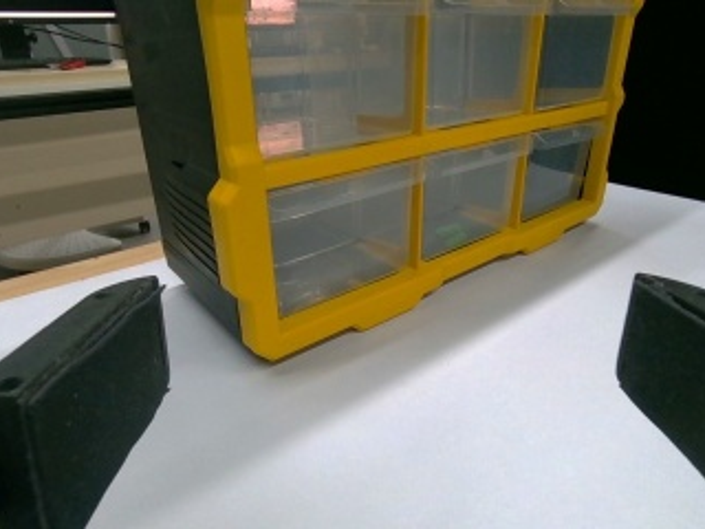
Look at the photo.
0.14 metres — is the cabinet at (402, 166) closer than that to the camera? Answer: no
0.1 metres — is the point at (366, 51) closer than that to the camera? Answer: no
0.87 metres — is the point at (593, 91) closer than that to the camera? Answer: yes
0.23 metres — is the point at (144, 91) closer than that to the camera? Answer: no
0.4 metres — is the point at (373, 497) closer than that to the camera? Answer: yes
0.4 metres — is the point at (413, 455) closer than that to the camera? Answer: yes
